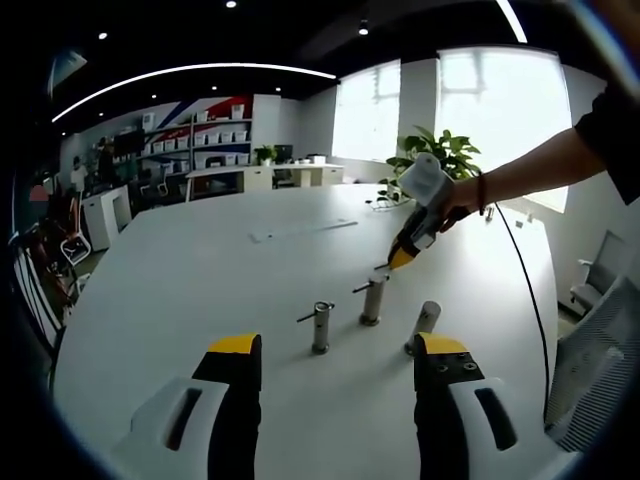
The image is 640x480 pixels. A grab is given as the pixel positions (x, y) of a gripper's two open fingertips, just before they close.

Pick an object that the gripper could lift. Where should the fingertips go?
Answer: [[305, 323], [328, 342]]

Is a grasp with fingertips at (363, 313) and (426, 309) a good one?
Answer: No

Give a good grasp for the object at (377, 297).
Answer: [[347, 300], [393, 299]]

